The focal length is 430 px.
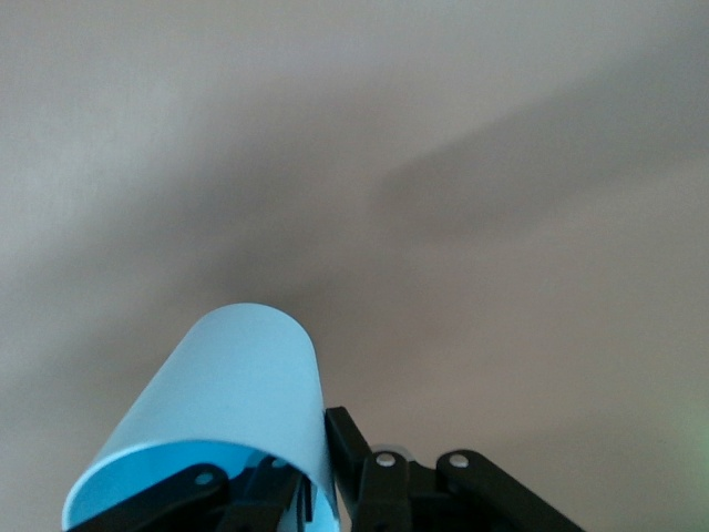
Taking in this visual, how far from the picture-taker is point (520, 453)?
0.409 metres

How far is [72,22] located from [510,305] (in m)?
0.338

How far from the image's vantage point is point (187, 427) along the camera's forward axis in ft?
0.346

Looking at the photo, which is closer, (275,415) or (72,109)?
(275,415)

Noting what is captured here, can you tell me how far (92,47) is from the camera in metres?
0.250

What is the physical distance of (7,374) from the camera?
386mm

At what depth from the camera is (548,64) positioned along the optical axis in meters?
0.243

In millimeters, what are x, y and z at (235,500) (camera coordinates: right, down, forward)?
(-29, 55, 101)

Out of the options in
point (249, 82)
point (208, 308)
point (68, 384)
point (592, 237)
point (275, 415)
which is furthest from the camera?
point (68, 384)

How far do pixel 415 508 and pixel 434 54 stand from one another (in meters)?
0.230

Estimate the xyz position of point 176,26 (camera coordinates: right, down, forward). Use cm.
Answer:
(-10.3, -13.8, 24.3)

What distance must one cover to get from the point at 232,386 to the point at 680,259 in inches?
12.60

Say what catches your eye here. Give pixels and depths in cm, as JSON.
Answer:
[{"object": "held cup", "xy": [222, 400], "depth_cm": 11.6}]

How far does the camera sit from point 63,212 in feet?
0.992

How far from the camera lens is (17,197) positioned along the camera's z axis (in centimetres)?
29.6

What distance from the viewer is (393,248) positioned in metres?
0.308

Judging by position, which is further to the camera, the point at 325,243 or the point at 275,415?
the point at 325,243

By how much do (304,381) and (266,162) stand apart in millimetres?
178
